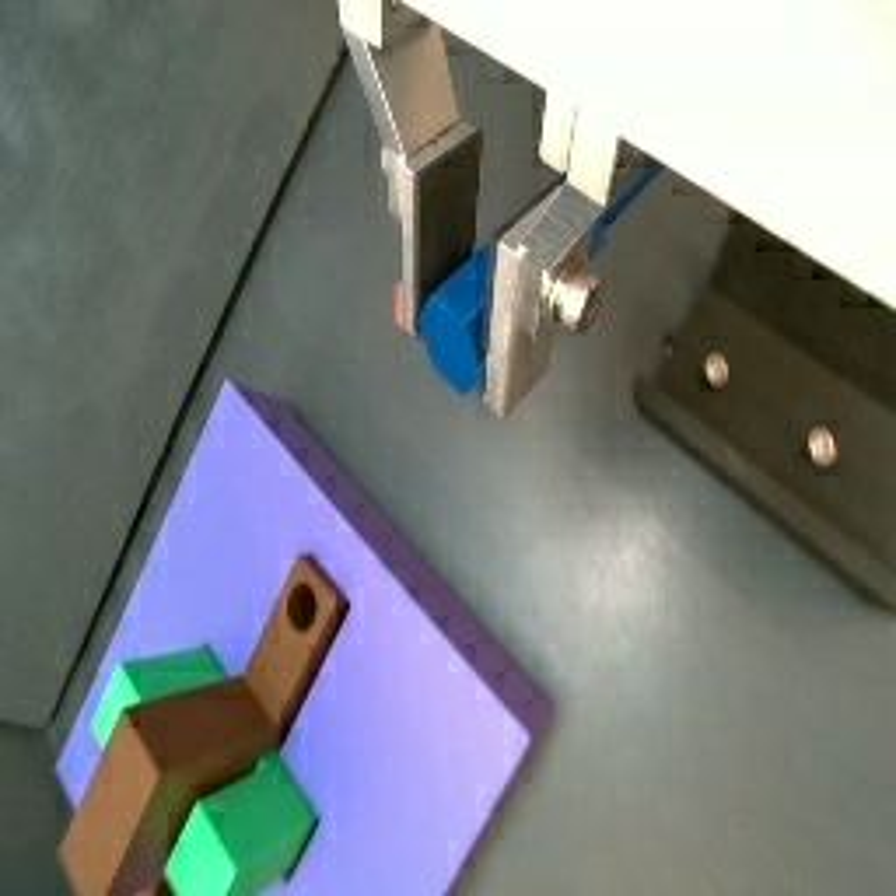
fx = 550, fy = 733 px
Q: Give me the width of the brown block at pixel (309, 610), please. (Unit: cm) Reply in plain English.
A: About 3.4 cm.
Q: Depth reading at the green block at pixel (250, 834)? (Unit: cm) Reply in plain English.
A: Depth: 24.6 cm.
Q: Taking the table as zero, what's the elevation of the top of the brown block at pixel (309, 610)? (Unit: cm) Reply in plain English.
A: Its top is 6.4 cm up.
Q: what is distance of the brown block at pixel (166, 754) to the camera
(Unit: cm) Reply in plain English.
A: Roughly 22.5 cm from the viewpoint.
